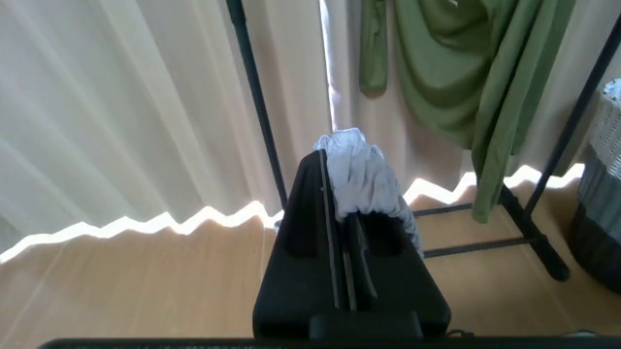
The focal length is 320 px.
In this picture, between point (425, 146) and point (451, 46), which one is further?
point (425, 146)

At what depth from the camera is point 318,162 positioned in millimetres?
100

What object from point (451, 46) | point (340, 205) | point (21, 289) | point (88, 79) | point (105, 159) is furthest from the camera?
point (21, 289)

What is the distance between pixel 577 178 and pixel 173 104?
139.7 cm

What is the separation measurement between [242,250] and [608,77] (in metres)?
1.26

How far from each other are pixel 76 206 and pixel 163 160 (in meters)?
0.44

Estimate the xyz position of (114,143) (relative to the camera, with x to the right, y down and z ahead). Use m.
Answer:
(-0.584, -0.094, 0.966)

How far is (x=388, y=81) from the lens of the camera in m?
0.90

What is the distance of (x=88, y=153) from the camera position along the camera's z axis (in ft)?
3.34

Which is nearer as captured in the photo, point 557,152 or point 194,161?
point 557,152

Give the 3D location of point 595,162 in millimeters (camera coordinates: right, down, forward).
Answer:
(769, -32, 834)

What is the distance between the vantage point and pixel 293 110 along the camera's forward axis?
96.8 centimetres

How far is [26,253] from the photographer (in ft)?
4.42

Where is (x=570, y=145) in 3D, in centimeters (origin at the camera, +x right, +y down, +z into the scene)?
(84.3, -9.2, 100.2)

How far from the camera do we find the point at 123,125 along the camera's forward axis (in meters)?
0.94

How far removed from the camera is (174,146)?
107.7cm

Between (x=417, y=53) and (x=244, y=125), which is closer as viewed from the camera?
(x=417, y=53)

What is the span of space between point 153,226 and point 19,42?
0.76m

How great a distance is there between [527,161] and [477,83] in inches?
27.28

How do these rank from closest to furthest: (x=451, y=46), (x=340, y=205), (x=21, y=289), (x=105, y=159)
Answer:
(x=340, y=205)
(x=451, y=46)
(x=105, y=159)
(x=21, y=289)

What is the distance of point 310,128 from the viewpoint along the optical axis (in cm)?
99.3

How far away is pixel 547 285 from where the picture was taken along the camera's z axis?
91.1 cm

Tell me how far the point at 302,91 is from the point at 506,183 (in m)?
0.85
